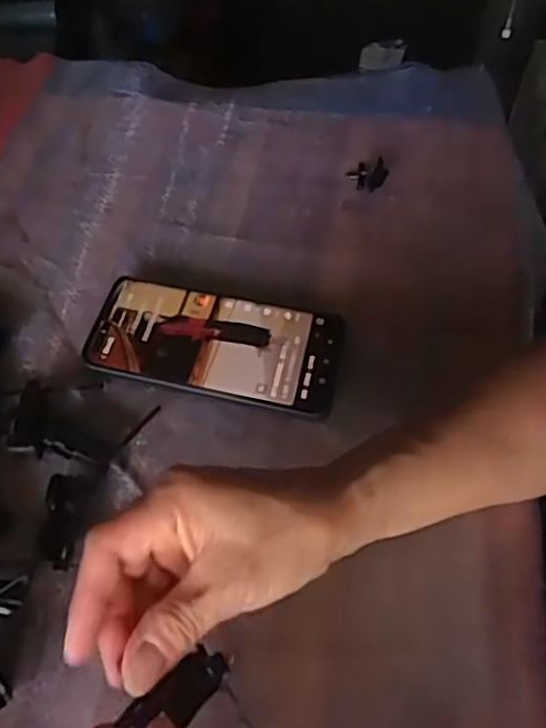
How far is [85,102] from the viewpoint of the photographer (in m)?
0.65

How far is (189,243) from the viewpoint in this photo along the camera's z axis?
1.750 ft

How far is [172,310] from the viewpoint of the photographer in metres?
0.48

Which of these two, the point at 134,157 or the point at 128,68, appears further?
the point at 128,68

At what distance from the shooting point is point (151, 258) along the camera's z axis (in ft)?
1.71

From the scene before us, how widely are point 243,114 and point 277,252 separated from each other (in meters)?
0.18

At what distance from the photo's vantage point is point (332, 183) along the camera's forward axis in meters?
0.57

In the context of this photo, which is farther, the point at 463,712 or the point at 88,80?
the point at 88,80

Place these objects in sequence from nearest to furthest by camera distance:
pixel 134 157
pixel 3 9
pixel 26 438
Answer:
pixel 26 438 < pixel 134 157 < pixel 3 9

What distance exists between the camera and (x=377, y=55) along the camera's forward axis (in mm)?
1244

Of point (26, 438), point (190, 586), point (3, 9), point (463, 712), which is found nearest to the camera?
point (190, 586)

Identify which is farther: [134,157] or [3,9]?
[3,9]

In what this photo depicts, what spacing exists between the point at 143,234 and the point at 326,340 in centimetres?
17.4

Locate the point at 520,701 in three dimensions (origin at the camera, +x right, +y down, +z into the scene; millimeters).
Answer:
(114, 154, 368)

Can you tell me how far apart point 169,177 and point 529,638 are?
0.41 metres

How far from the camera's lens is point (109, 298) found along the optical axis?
19.14 inches

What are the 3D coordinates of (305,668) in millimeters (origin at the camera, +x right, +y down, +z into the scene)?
(14, 144, 373)

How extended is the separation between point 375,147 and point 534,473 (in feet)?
1.01

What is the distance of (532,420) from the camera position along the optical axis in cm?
37.3

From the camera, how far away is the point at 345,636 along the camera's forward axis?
1.245ft

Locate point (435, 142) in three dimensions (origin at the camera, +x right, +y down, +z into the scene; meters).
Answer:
(0.138, -0.189, 0.588)

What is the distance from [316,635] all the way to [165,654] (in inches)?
4.22

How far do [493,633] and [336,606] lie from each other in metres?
0.08
